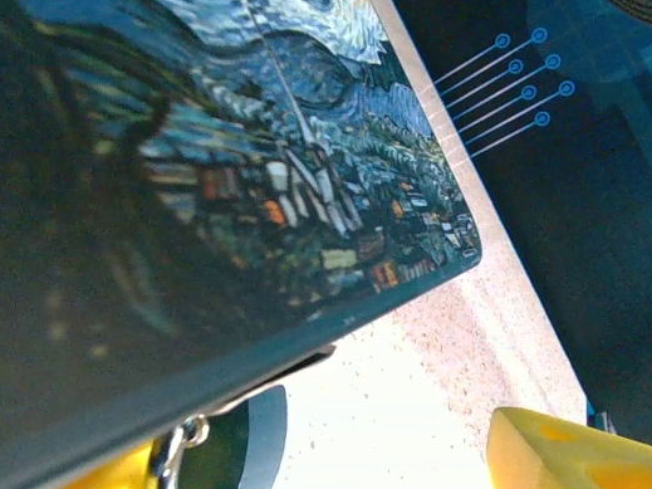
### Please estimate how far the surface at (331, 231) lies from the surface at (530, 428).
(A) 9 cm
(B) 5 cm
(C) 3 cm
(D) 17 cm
B

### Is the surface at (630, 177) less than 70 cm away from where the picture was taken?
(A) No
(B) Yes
B

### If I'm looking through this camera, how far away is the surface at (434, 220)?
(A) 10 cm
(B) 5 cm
A

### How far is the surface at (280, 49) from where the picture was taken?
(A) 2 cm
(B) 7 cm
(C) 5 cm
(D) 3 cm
B

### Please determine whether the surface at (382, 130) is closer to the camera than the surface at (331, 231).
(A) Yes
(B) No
B

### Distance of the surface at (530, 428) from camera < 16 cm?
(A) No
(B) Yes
B

